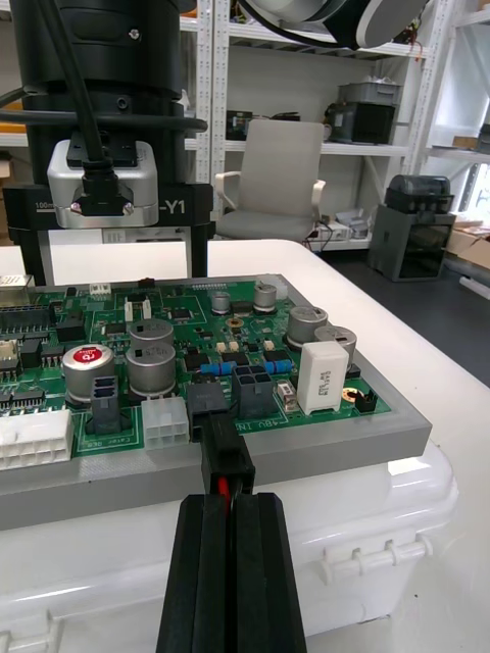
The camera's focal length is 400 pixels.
Depth of point (389,371) minus depth of the green circuit board at (235,337) in mm? Number only.
249

From the camera, how far is point (298,642) in mm? Number only.
70

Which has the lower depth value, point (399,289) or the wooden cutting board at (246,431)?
not found

Point (403,124) — depth in mm? Number only.
2645

Tell me the distance between the camera and the black socket at (209,396). (Unit: mm) Number only.
135

